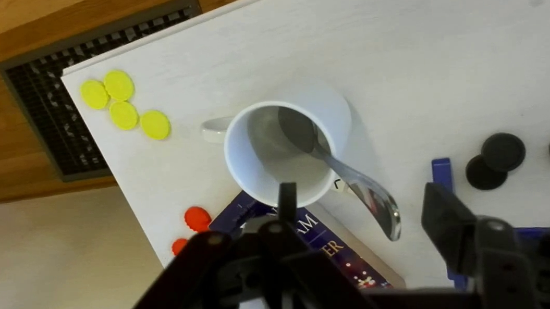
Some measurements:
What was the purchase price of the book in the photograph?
The purchase price of the book cannot be determined from the photograph.
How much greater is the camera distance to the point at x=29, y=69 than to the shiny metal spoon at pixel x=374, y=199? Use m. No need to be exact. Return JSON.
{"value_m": 1.17}
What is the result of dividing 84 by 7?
It is 12.
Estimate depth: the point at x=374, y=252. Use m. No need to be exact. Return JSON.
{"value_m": 0.39}
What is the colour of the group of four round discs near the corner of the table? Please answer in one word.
Yellow
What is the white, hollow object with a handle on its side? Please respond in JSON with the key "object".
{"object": "mug"}
